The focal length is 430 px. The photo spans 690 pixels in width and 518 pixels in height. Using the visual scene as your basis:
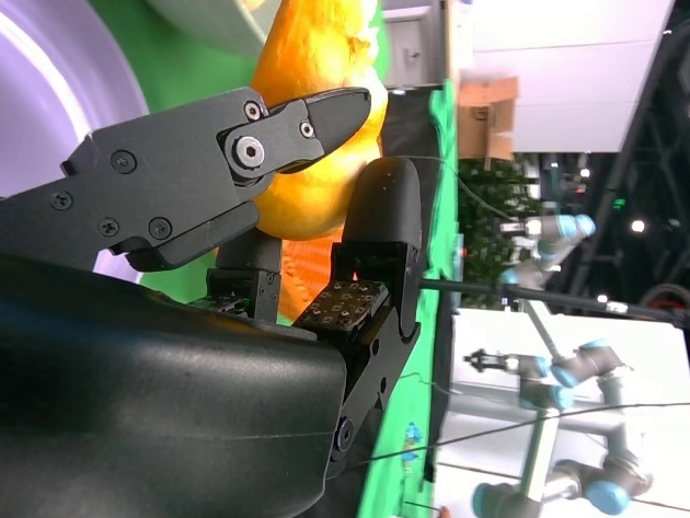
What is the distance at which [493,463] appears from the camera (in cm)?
166.3

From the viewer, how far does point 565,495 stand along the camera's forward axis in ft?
4.512

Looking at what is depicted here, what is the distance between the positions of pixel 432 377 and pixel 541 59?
1928 millimetres

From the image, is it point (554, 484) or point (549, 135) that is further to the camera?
point (549, 135)

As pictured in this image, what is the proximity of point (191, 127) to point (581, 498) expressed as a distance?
1895 mm

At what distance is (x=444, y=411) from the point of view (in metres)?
1.297

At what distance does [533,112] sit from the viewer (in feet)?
8.137

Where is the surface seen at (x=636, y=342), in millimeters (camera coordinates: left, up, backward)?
(-1344, -383, -1924)

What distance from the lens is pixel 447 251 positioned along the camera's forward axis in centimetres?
140.0

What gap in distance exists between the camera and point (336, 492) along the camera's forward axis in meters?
0.737

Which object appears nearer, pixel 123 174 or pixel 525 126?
pixel 123 174

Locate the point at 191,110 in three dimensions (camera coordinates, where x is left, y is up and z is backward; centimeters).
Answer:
(2.8, 2.7, -7.7)

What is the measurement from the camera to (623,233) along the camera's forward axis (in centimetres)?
488.8

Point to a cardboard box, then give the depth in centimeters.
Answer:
(486,115), 226.3 centimeters

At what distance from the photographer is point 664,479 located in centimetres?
150.6

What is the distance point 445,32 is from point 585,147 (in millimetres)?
1243

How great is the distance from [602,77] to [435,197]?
1.773 metres
